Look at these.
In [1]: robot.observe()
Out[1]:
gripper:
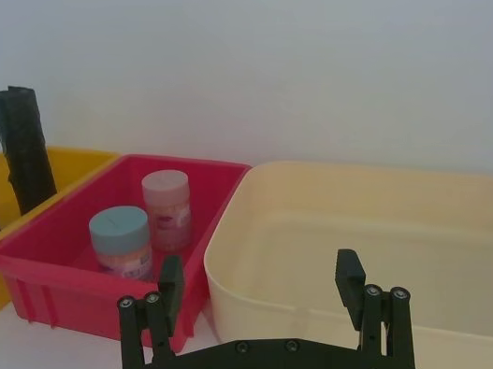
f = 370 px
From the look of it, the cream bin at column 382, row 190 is 45 cm from the camera.
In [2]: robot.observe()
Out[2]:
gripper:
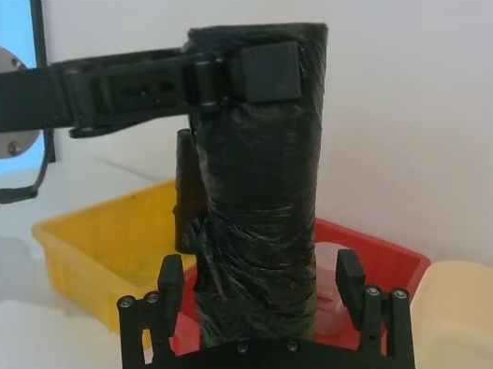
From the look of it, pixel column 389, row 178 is 47 cm from the camera.
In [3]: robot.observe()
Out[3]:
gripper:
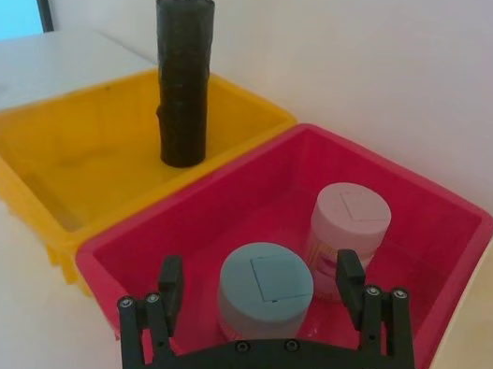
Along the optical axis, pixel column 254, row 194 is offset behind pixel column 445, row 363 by 8 cm.
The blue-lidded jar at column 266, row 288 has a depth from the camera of 19 cm.
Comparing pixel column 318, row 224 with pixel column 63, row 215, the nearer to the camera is pixel column 318, row 224.
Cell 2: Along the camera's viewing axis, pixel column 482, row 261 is 43 cm out.
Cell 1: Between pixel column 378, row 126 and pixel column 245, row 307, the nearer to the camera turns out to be pixel column 245, row 307.
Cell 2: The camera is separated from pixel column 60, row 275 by 38 cm.
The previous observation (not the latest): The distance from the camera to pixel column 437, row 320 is 39 cm.
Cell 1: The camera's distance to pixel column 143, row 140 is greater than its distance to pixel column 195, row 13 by 10 cm.
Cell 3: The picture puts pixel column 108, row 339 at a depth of 25 cm.
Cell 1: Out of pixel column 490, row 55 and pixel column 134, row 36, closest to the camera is pixel column 490, row 55.
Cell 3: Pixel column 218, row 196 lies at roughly 29 cm from the camera.
